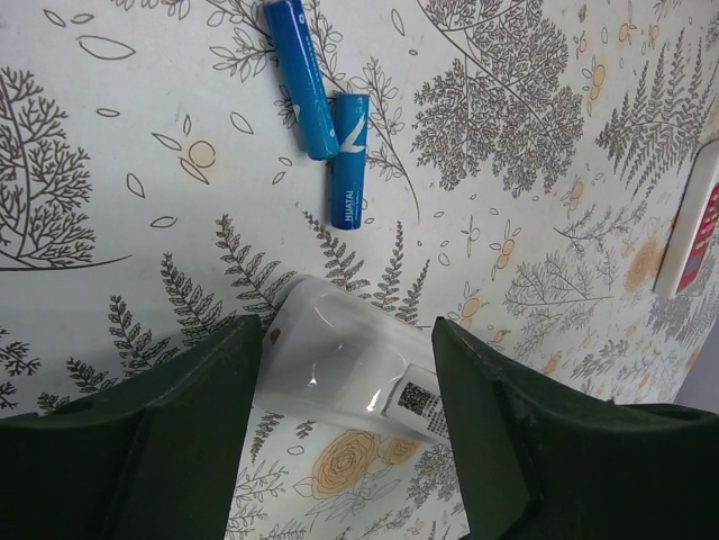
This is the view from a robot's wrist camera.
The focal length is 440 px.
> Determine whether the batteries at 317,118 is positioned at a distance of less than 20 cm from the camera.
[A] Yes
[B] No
A
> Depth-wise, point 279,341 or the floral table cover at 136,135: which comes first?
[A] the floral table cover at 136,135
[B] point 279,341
A
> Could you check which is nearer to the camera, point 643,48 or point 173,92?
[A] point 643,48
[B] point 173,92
B
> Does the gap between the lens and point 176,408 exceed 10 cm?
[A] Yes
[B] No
B
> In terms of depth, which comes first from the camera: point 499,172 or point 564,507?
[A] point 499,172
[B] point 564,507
B
